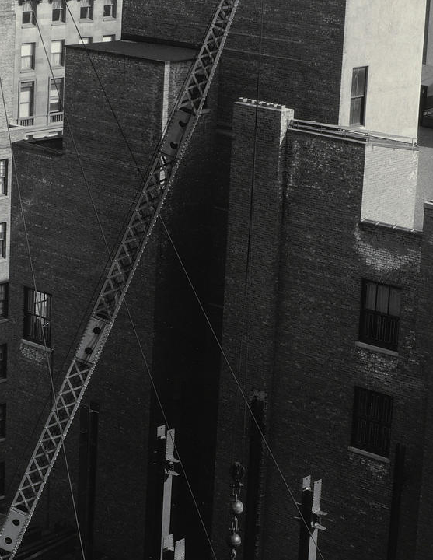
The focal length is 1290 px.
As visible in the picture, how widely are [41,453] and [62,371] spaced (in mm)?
3755

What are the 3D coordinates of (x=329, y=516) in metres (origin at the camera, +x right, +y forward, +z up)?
(3.47, 39.67, -7.26)

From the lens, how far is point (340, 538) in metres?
39.5

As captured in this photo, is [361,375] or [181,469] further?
[181,469]

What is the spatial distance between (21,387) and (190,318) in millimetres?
7770

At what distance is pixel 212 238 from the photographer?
4430cm

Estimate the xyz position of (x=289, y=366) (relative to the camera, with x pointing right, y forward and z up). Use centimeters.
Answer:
(226, 3988, -268)

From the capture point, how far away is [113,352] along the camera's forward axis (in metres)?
44.8

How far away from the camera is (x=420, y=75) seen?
147 ft

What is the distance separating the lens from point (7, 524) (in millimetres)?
41063

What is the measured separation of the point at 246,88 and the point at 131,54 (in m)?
3.96

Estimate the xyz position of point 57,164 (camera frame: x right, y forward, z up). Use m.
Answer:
(-5.59, 45.08, 4.05)

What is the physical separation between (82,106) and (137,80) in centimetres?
278

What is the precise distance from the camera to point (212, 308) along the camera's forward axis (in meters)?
44.6

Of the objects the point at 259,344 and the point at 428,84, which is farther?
the point at 428,84

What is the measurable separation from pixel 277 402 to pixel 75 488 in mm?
10779

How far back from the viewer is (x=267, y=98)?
138ft

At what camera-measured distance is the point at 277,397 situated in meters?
40.3

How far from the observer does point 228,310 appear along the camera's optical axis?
40.5 m

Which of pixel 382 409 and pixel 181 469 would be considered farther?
pixel 181 469

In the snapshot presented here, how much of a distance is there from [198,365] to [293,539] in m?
7.54
